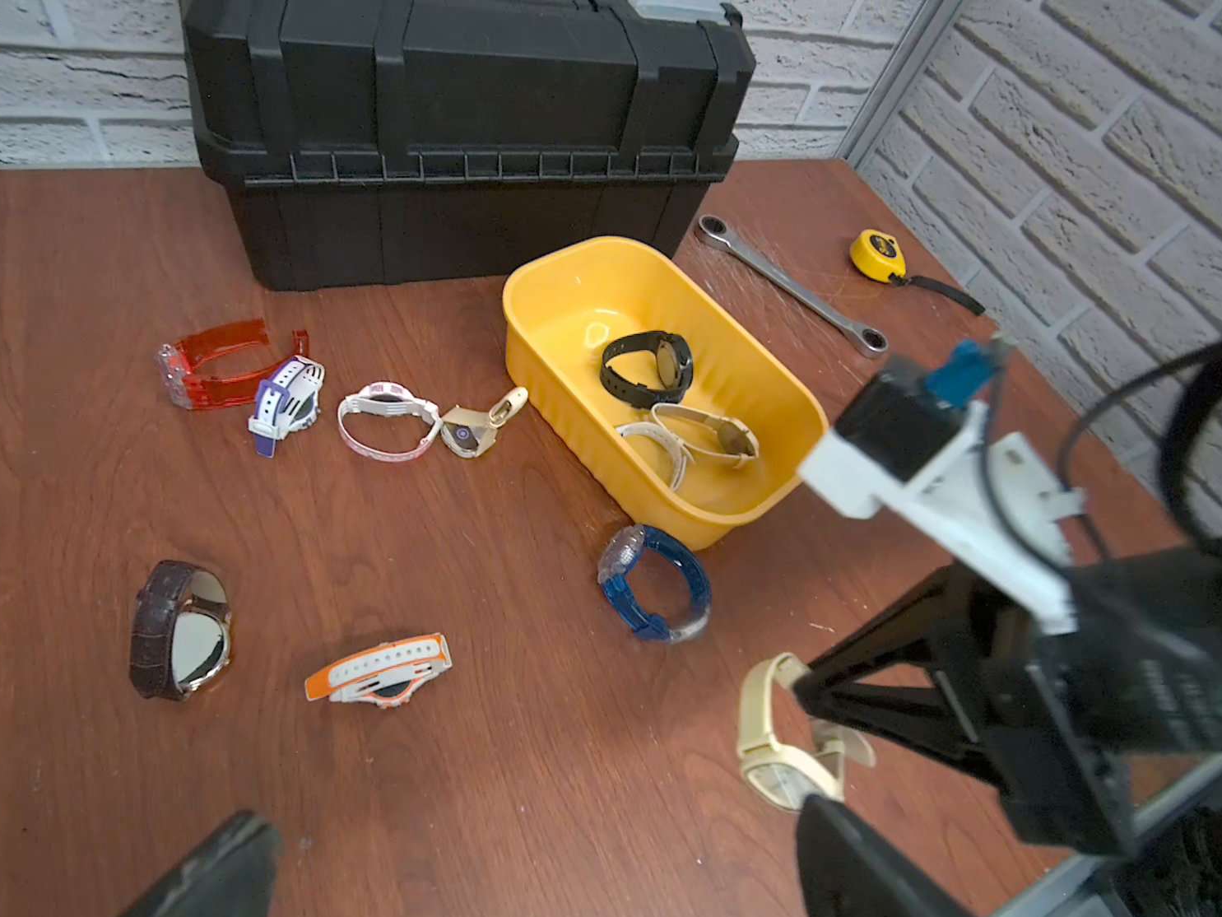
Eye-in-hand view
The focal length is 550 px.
* **gripper opening for the brown-strapped watch at pixel (x=184, y=615) (centimetres):** 5.1
* **the storage box at pixel (x=425, y=138) distance from the black watch at pixel (x=672, y=355) (centimetres):** 23.3
* **farther object (the brown-strapped watch at pixel (x=184, y=615) | the storage box at pixel (x=425, y=138)):** storage box
